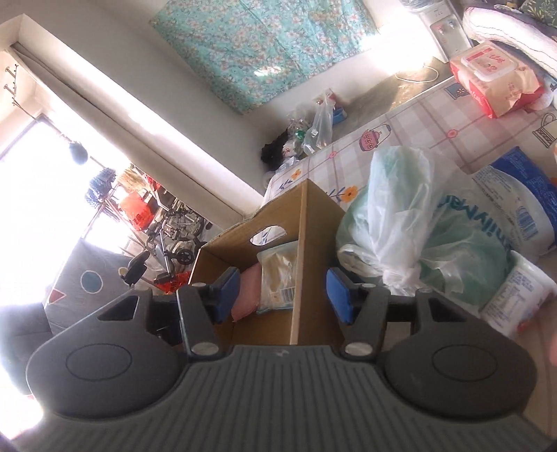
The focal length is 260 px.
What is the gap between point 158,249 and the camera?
1.85 m

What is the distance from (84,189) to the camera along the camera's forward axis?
198.3cm

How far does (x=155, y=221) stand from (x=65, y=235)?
1.08m

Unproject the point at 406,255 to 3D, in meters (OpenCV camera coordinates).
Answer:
(0.106, 0.037, 0.202)

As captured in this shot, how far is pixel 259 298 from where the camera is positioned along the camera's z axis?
0.43 meters

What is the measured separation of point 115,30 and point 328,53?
157.5 centimetres

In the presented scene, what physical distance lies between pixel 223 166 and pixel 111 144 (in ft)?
2.57

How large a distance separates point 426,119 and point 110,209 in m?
2.69

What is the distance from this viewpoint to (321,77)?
1.66 m

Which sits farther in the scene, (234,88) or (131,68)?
(234,88)

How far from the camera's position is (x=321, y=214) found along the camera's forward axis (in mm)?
337

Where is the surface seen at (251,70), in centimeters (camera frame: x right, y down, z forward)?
(-21.3, -99.1, 163.8)

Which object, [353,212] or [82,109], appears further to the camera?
[82,109]

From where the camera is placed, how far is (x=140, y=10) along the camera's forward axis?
51.14 inches

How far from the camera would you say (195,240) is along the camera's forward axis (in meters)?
1.97

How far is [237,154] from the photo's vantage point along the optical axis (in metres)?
1.77

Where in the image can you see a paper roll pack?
[515,205]

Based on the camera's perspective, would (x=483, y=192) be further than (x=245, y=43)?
No
